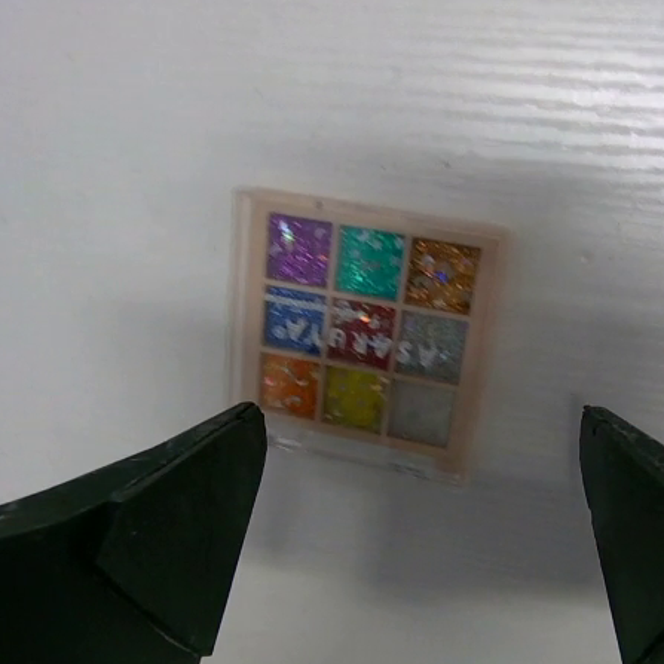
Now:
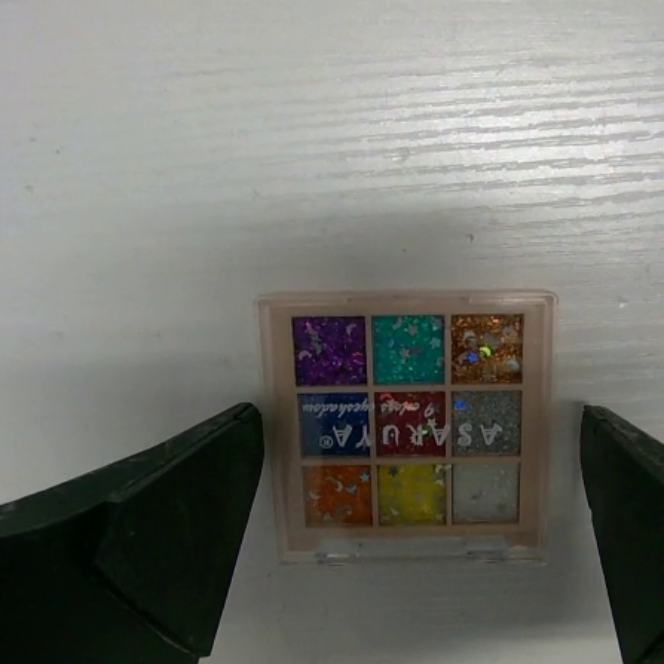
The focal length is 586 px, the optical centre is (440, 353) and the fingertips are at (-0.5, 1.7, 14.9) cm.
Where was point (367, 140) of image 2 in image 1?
[365, 54]
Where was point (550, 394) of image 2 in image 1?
[493, 331]
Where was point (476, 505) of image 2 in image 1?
[410, 423]
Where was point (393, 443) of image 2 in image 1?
[341, 347]
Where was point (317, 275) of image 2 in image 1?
[297, 177]
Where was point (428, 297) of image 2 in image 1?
[395, 216]
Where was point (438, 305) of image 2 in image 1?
[403, 225]
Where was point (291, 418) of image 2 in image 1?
[257, 307]
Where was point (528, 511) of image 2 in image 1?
[456, 439]
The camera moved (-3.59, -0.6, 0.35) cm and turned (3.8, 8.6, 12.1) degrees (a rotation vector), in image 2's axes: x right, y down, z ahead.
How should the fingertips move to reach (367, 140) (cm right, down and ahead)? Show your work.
In image 1: (365, 54)
Lens distortion: small
With the camera's turn undone = (365, 54) rotated by (-3.8, -8.6, -12.1) degrees = (219, 122)
Shift in x = 219 - 367 = -148 px
Pixels from centre = 219 - 440 = -221 px
Depth = (focal length * move right - pixels from centre * move ahead) / shift = (586 * (-3.59) - (-221) * 0.35) / (-148) = (-2103.74 - (-77.35)) / (-148) = -2026.39 / (-148) = 13.7 cm
Right of the camera = (x - centre x) * depth / focal length = (367 - 440) * 13.7 / 586 = -1.7 cm
Down from the camera = (y - centre y) * depth / focal length = (140 - 353) * 13.7 / 586 = -5.0 cm
From the fingertips = (right, down, depth) - fingertips = (-1.7, -5.0, 13.7) - (-0.5, 1.7, 14.9) = (-1.2, -6.7, -1.2) cm
Would closing now pinch that exact spot? no
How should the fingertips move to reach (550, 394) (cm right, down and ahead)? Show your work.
In image 1: (493, 331)
Lens distortion: small
With the camera's turn undone = (493, 331) rotated by (-3.8, -8.6, -12.1) degrees = (404, 368)
Shift in x = 404 - 550 = -146 px
Pixels from centre = 404 - 440 = -36 px
Depth = (focal length * move right - pixels from centre * move ahead) / shift = (586 * (-3.59) - (-36) * 0.35) / (-146) = (-2103.74 - (-12.6)) / (-146) = -2091.14 / (-146) = 14.3 cm
Right of the camera = (x - centre x) * depth / focal length = (550 - 440) * 14.3 / 586 = 2.7 cm
Down from the camera = (y - centre y) * depth / focal length = (394 - 353) * 14.3 / 586 = 1.0 cm
From the fingertips = (right, down, depth) - fingertips = (2.7, 1.0, 14.3) - (-0.5, 1.7, 14.9) = (3.2, -0.7, -0.6) cm
Would closing now pinch that exact spot? maybe
